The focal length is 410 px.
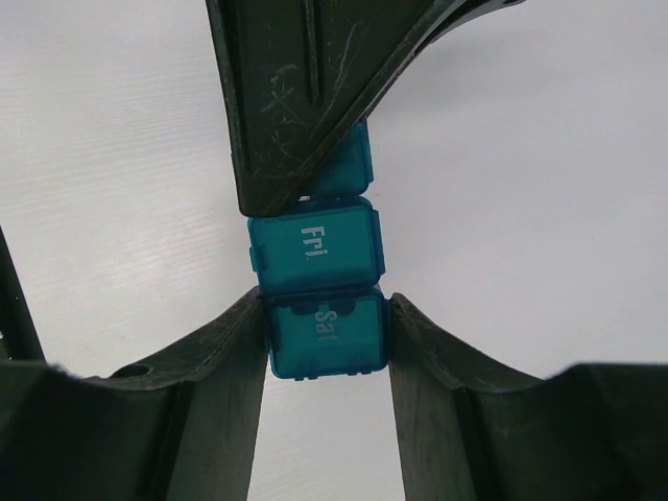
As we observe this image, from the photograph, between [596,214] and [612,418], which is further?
[596,214]

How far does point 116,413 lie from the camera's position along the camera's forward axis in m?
0.05

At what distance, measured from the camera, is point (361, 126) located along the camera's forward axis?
122mm

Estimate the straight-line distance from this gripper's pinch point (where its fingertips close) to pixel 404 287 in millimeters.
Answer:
188

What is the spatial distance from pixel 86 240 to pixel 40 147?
0.07 meters

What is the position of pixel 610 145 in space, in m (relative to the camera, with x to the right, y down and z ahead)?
(0.247, -0.094, 0.363)

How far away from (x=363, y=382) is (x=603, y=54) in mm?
352

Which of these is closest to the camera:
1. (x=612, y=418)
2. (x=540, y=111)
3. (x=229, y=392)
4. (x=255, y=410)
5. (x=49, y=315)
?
(x=612, y=418)

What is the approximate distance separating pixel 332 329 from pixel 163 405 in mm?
74

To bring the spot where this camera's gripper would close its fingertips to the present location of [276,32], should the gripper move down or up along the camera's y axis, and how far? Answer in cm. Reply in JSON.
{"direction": "up", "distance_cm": 7.2}

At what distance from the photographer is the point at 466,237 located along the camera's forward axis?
13.27 inches

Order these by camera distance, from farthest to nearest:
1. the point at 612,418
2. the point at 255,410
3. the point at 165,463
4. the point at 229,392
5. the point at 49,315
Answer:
the point at 49,315 > the point at 255,410 > the point at 229,392 > the point at 165,463 > the point at 612,418

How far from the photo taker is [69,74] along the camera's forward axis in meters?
0.27

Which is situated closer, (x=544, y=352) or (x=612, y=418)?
(x=612, y=418)

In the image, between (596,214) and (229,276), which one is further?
(596,214)

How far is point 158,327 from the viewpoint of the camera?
0.29 metres

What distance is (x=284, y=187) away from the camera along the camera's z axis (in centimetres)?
11.4

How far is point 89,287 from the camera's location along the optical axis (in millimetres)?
279

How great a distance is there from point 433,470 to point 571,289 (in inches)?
13.59

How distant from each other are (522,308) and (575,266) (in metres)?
0.06

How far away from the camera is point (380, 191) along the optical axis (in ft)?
1.05

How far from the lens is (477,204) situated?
1.108 feet

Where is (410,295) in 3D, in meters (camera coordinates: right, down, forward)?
(0.060, 0.037, 0.329)

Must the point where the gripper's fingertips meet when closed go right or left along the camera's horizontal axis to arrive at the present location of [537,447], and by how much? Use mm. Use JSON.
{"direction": "right", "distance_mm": 25}

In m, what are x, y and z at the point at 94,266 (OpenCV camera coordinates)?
(-0.166, 0.011, 0.279)

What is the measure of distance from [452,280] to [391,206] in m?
0.08

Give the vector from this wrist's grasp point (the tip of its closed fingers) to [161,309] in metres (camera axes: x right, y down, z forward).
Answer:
(-0.121, 0.024, 0.140)
